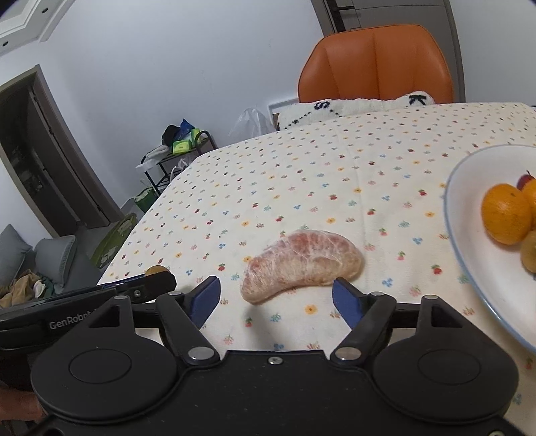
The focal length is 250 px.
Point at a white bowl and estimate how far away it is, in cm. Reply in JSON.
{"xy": [469, 255], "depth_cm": 11.3}
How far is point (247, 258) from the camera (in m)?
0.221
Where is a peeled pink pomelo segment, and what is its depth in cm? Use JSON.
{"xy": [303, 263], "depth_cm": 17.6}
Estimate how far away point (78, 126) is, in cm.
186.6
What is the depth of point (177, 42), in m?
1.333
